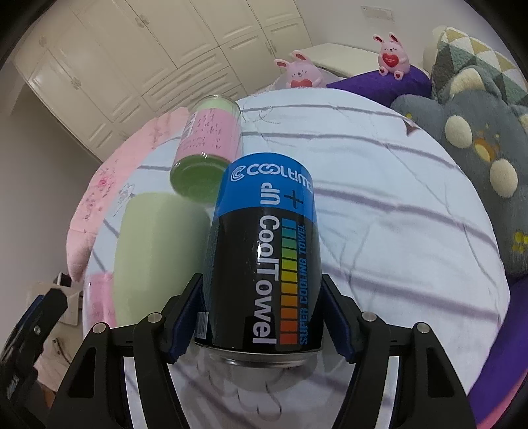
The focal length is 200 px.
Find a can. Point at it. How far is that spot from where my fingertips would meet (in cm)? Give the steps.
Where the fingertips would meet: pixel (261, 282), depth ≈ 12.9 cm
Can: pixel (263, 314), depth ≈ 7.2 cm
Ahead = object depth − fingertip depth = 7.2 − 12.9 = -5.7 cm
Right of the fingertips ≈ 0.0 cm
Down from the fingertips ≈ -0.3 cm
Total distance = √(ahead² + right² + down²) = √((-5.7)² + 0.0² + (-0.3)²) = 5.7 cm
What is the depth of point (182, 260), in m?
0.131
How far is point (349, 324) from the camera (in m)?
0.068
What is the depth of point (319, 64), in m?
0.861
